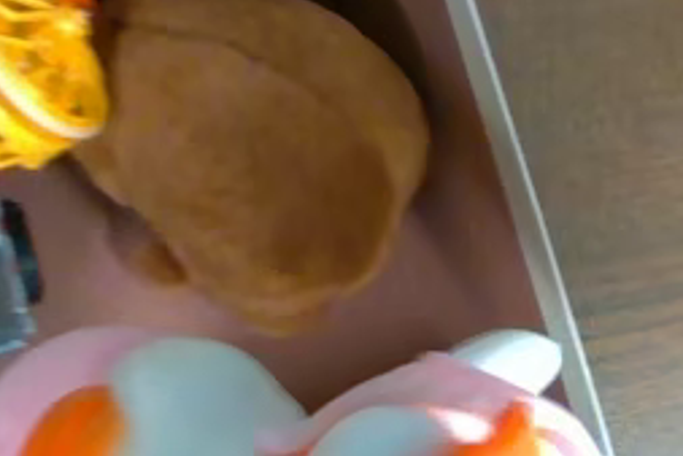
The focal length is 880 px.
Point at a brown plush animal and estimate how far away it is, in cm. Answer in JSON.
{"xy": [260, 149], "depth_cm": 22.9}
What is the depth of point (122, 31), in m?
0.235
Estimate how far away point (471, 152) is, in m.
0.250
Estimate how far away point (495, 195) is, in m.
0.244
